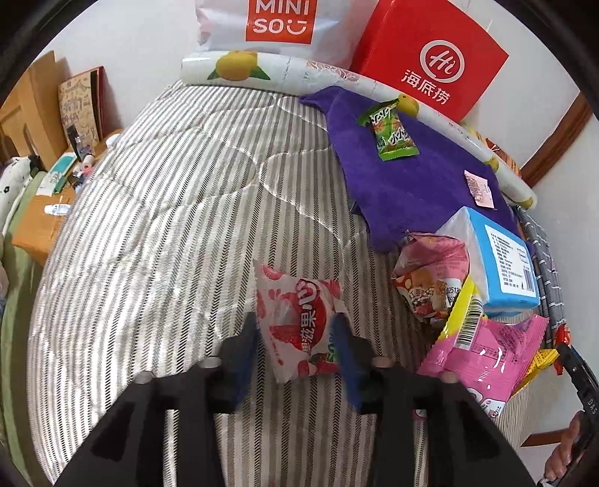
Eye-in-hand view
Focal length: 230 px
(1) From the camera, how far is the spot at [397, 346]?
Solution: 5.9 in
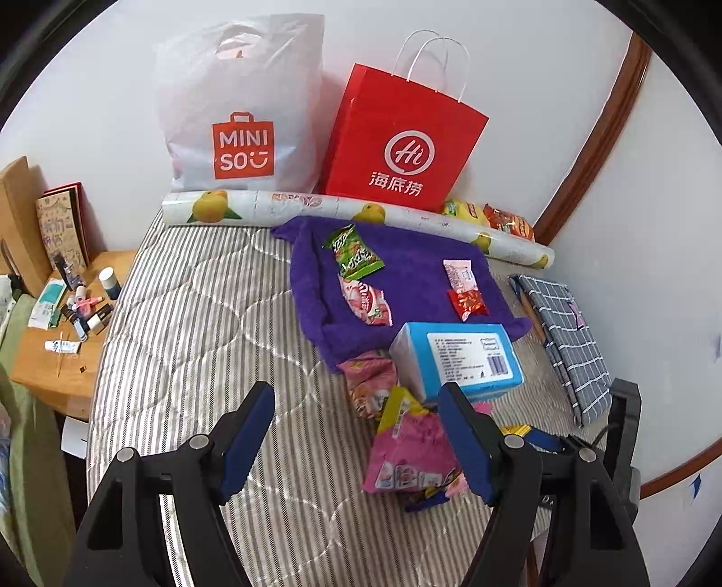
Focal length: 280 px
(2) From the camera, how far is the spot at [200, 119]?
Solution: 10.2 in
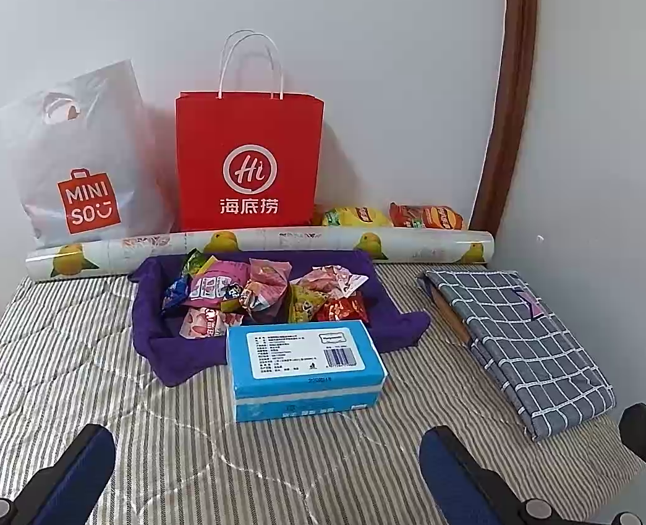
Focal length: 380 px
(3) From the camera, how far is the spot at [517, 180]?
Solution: 31.7 in
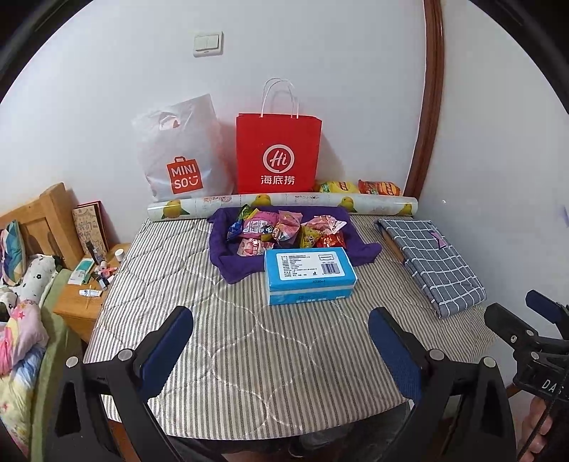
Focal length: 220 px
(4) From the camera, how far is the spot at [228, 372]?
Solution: 10.8 in
